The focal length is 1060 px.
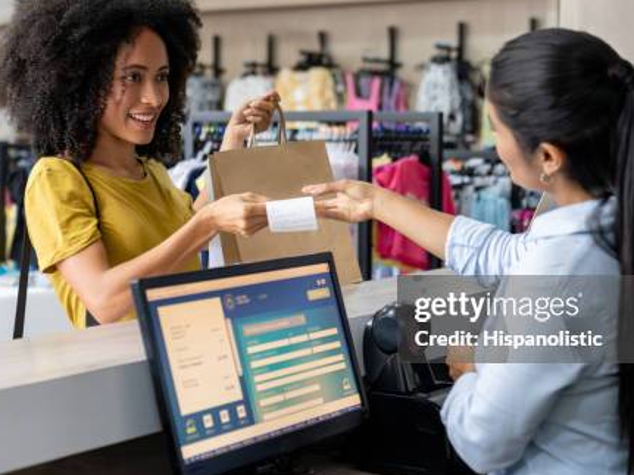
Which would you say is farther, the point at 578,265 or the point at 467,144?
the point at 467,144

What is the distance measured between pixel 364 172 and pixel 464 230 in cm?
275

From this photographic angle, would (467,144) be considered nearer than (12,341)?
No

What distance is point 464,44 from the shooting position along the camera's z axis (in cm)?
817

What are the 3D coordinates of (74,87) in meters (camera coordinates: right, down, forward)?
(-0.53, -0.33, 2.30)

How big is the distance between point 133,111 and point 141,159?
9.2 inches

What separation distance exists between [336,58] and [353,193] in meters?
7.24

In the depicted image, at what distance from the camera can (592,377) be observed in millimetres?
1475

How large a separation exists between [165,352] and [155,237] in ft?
2.37

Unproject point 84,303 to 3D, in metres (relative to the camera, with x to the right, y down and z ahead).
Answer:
(-0.46, 0.13, 2.10)

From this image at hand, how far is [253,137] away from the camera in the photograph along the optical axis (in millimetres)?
2486

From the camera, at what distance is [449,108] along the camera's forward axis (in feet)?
26.5

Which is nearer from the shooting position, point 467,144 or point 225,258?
point 225,258

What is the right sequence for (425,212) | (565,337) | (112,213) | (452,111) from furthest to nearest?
(452,111) > (112,213) > (425,212) > (565,337)

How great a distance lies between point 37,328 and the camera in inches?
209

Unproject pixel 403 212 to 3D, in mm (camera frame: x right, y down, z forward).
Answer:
(146, -42, 1787)

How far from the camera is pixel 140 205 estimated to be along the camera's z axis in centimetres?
232

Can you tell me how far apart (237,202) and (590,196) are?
697 mm

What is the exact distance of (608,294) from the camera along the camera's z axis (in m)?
1.46

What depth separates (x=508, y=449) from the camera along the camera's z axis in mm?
1462

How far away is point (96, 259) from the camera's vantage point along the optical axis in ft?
6.83

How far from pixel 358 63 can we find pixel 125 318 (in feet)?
22.7

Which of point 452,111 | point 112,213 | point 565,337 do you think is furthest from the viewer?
point 452,111
